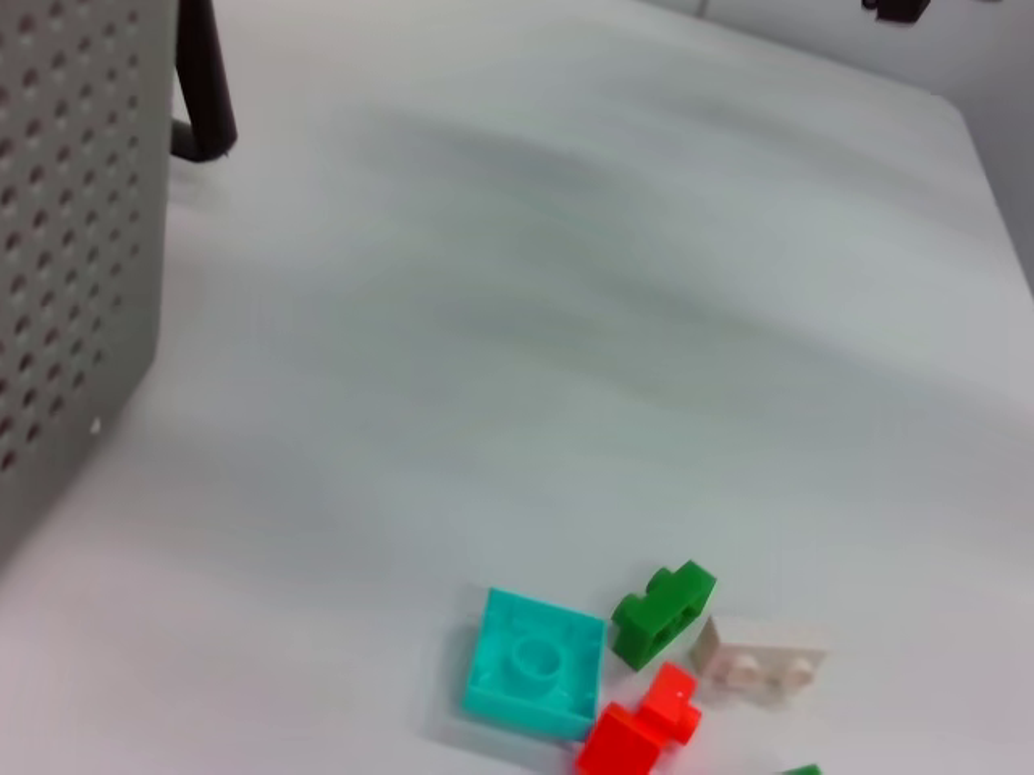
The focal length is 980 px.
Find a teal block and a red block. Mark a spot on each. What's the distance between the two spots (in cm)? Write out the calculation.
Teal block: at (537, 666), depth ≈ 24.4 cm
Red block: at (666, 711), depth ≈ 23.3 cm
Difference in the image plane ≈ 3.1 cm
Depth difference = 24.4 − 23.3 = 1.1 cm
Straight-line distance = √(difference in the image plane² + depth difference²) = √(3.1² + 1.1²) = 3.3 cm
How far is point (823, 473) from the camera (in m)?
0.34
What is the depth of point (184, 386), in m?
0.30
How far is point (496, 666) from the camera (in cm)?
23.9
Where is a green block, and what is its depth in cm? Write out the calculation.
Pixel: (651, 620)
Edges: (613, 650), (703, 569)
Apparent size = √((703 − 613)² + (650 − 569)²) = 121 px
Actual size ≈ 3.4 cm
Distance = focal length × actual size ÷ apparent size = 980 × 3.4 ÷ 121 = 27.5 cm
